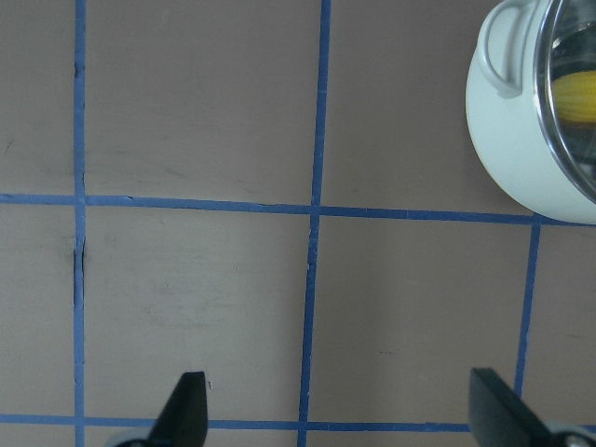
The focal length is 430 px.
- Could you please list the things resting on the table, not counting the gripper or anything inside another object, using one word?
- Pot
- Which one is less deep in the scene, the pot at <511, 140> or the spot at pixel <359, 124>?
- The pot at <511, 140>.
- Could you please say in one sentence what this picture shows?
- A view from a gripper looks down on a greyish-brown surface marked with a grid of blue lines, with a white pot holding a yellow object partly visible at the upper right and dark gripper fingers at the bottom edge.
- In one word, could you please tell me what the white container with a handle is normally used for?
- Cooking
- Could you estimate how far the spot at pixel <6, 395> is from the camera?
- Approximately 17.8 inches.
